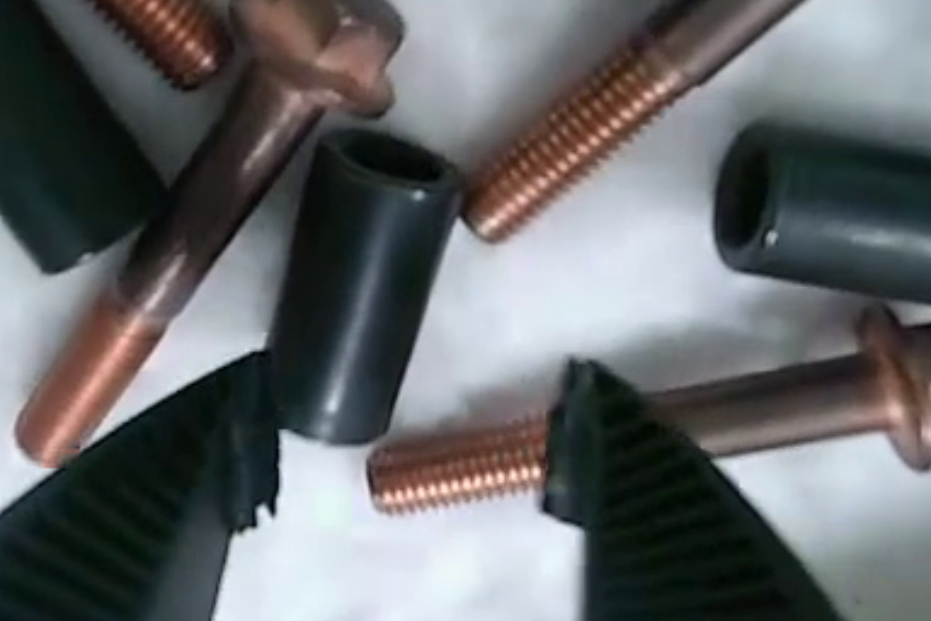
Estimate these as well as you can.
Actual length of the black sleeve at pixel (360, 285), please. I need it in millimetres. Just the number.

38

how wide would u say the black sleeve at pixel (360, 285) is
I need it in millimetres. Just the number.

17

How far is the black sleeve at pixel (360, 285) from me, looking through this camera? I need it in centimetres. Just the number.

12.7

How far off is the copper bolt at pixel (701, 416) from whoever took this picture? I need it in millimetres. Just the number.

136

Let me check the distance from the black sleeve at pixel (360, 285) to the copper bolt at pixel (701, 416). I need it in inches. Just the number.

1.8

